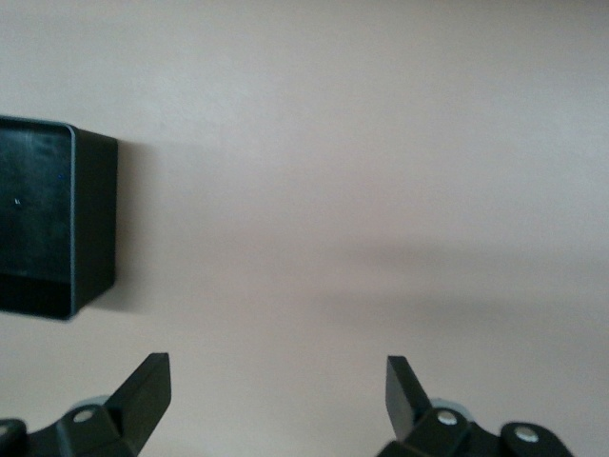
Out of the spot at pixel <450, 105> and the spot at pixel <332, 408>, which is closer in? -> spot at pixel <450, 105>
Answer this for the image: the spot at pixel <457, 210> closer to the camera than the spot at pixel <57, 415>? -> Yes.
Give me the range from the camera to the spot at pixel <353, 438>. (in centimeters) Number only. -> 55.5
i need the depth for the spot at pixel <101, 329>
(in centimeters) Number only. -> 56.1
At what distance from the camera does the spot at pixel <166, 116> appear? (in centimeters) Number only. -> 50.1
